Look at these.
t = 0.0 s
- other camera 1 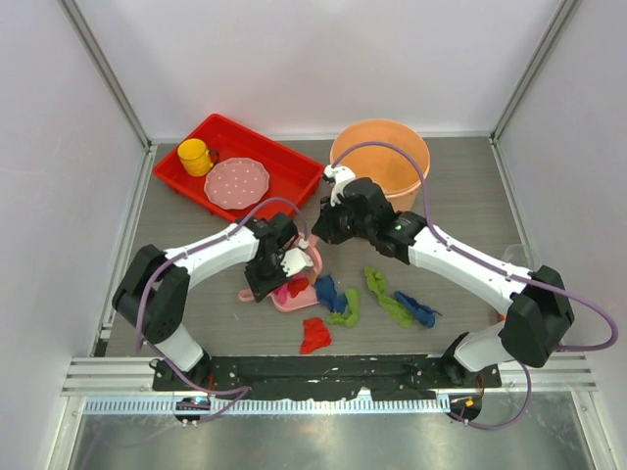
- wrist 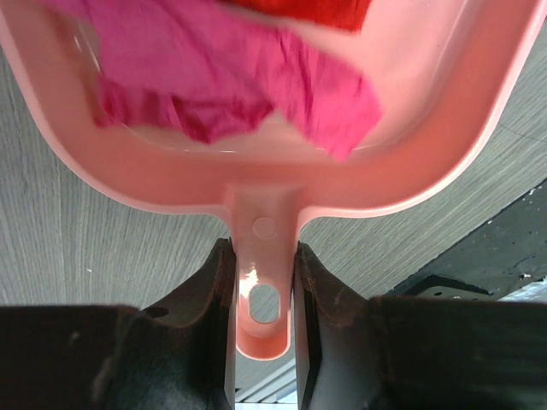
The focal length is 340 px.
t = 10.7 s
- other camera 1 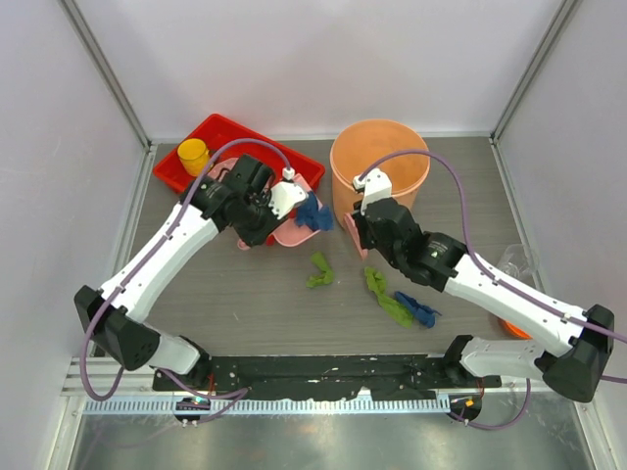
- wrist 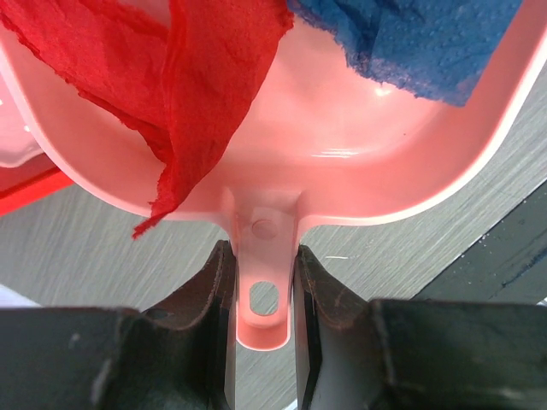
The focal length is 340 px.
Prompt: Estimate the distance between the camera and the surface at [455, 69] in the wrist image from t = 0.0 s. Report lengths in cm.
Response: Its depth is about 11.0 cm.

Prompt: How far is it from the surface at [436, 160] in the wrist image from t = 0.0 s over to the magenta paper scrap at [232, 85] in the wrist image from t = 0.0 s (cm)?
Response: 7.4 cm

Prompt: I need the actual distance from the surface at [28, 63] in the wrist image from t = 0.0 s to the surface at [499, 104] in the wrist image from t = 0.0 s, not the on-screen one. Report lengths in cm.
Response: Roughly 13.3 cm in a straight line.

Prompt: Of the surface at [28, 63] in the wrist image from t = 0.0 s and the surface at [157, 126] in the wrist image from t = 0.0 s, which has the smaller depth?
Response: The surface at [28, 63] in the wrist image from t = 0.0 s is closest.

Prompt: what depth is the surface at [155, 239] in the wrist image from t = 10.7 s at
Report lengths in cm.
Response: 39.3 cm or so.

